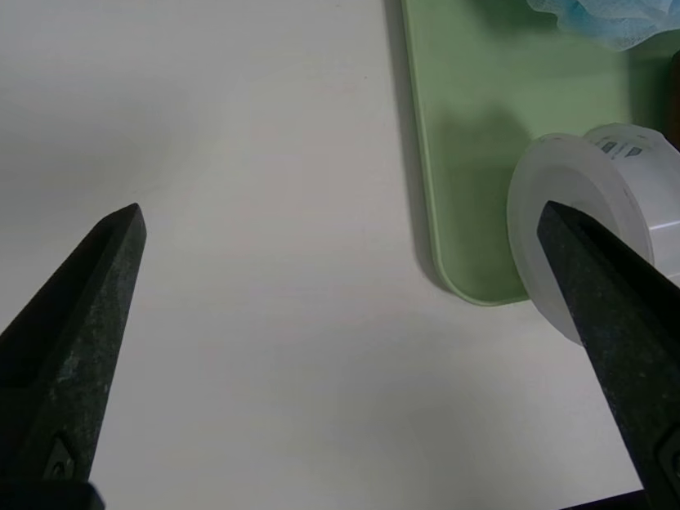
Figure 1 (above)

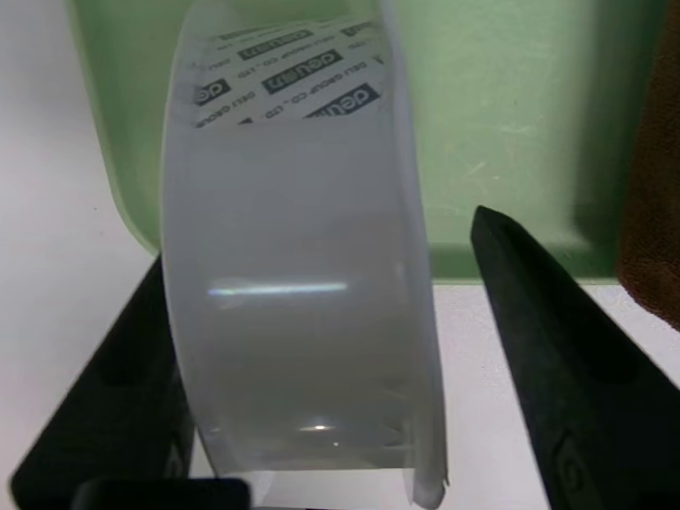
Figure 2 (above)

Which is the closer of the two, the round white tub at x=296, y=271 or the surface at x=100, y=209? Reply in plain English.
Of the surface at x=100, y=209 and the round white tub at x=296, y=271, the one nearer the lens is the round white tub at x=296, y=271.
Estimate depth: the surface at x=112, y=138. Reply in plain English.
Relative to the camera, the surface at x=112, y=138 sits at a depth of 0.165 metres.
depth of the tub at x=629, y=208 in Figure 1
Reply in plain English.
The z-distance from the camera to the tub at x=629, y=208 in Figure 1 is 0.224 metres.
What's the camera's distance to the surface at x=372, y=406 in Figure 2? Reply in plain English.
In camera coordinates, the surface at x=372, y=406 in Figure 2 has a depth of 0.085 metres.
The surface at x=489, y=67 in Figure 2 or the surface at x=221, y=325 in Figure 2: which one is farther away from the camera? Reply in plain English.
Looking at the surface at x=489, y=67 in Figure 2 and the surface at x=221, y=325 in Figure 2, the one further back is the surface at x=489, y=67 in Figure 2.
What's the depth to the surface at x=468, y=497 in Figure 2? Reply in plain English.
Relative to the camera, the surface at x=468, y=497 in Figure 2 sits at a depth of 0.253 metres.
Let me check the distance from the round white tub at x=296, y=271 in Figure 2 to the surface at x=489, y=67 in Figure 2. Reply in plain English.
Going straight from the round white tub at x=296, y=271 in Figure 2 to the surface at x=489, y=67 in Figure 2 covers 0.109 metres.
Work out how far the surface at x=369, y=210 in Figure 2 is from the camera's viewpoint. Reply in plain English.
From the lens, the surface at x=369, y=210 in Figure 2 is about 0.075 metres away.
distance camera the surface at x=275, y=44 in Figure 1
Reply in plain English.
The camera depth at the surface at x=275, y=44 in Figure 1 is 0.285 metres.
